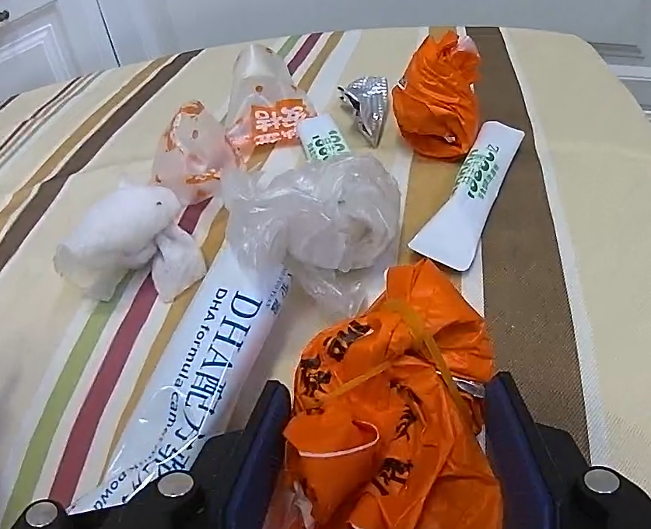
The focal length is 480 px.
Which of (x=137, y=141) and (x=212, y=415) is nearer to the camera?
(x=212, y=415)

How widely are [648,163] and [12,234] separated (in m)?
0.37

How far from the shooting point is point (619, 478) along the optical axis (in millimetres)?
66

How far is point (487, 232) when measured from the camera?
7.05 inches

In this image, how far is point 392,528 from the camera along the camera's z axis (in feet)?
0.28

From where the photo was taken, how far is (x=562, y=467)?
0.242 ft

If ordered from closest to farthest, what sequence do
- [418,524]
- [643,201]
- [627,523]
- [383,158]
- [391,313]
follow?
[627,523] → [418,524] → [391,313] → [643,201] → [383,158]

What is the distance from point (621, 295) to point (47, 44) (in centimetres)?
69.8

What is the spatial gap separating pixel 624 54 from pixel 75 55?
726 mm

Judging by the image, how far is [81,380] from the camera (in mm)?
166

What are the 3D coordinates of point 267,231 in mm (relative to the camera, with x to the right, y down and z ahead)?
(-18, -10, 146)

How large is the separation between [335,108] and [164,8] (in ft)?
1.25

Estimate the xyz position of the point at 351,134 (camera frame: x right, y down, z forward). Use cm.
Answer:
(1.3, -7.1, 25.3)

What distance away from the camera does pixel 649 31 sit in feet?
1.46

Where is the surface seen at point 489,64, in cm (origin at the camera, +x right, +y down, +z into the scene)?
(11.1, -14.1, 29.9)

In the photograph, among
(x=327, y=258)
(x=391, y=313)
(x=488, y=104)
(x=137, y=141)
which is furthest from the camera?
(x=137, y=141)

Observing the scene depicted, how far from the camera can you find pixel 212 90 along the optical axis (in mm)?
345

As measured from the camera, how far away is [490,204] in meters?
0.19

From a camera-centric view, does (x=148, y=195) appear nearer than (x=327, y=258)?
No

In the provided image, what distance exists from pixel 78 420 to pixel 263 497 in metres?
0.10

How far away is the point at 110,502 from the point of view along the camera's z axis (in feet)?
0.34

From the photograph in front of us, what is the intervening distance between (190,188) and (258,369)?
92mm

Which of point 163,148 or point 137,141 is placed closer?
point 163,148
